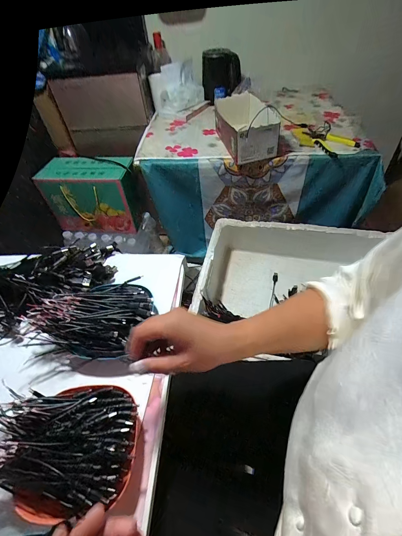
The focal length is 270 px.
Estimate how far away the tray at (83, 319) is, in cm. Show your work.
Endpoints: (30, 329), (154, 303)
True span ≈ 21.4 cm
Span in the image = √((154 − 30)² + (329 − 303)²) = 127 px
Distance = focal length × true span / span in the image = 270 × 21.4 / 127 = 45.5 cm
